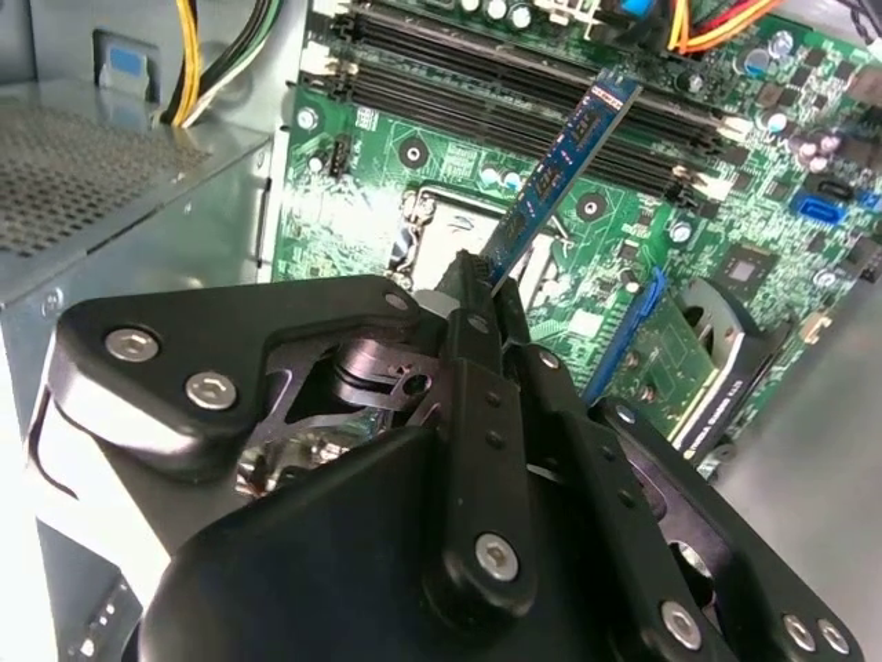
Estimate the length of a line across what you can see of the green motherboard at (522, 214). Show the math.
True size ~ 24.1 cm
Opposite edges: (284, 200), (873, 237)
Size in the image = sqrt((873 - 284)**2 + (237 - 200)**2) = 590 px
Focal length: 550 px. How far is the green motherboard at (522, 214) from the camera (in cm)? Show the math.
Depth = focal length * true size / size in the image = 550 * 24.1 / 590 = 22.5 cm
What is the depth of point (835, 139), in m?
0.191
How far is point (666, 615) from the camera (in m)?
0.067
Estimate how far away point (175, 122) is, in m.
0.205
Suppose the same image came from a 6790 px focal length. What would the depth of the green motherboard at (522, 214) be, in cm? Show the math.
Depth = focal length * true size / size in the image = 6790 * 24.1 / 590 = 277.4 cm
